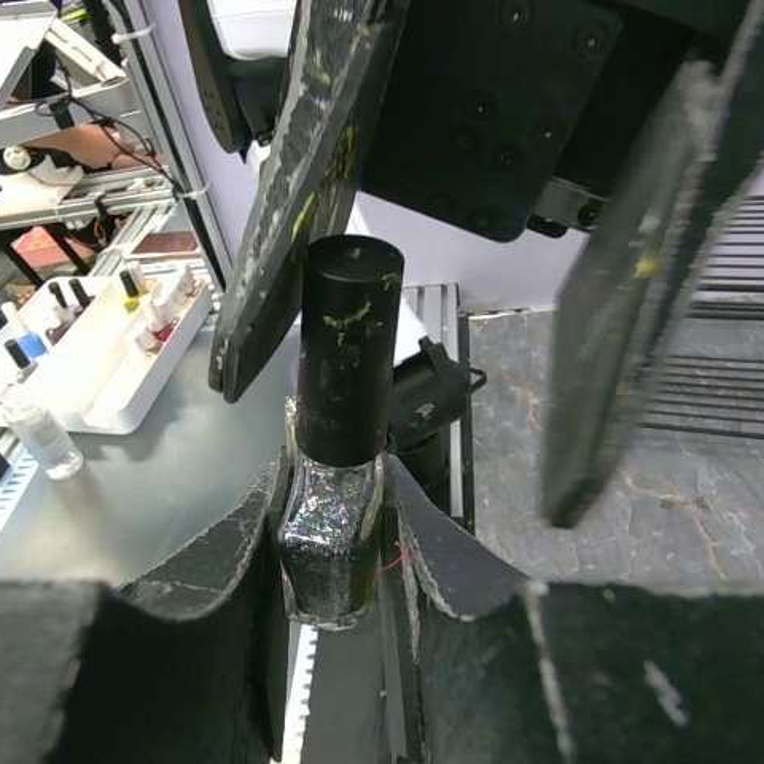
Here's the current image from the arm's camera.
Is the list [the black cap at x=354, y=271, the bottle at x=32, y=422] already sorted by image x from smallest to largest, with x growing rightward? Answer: No.
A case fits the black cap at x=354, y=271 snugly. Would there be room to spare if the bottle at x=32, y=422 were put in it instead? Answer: No.
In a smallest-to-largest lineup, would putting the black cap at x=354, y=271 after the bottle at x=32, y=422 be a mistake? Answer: Yes.
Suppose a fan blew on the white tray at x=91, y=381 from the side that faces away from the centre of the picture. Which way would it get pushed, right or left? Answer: Right.
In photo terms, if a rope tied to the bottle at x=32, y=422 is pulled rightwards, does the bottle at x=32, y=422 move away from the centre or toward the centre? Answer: Toward the centre.
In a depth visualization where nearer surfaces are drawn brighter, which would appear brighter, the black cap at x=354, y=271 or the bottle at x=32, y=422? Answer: The black cap.
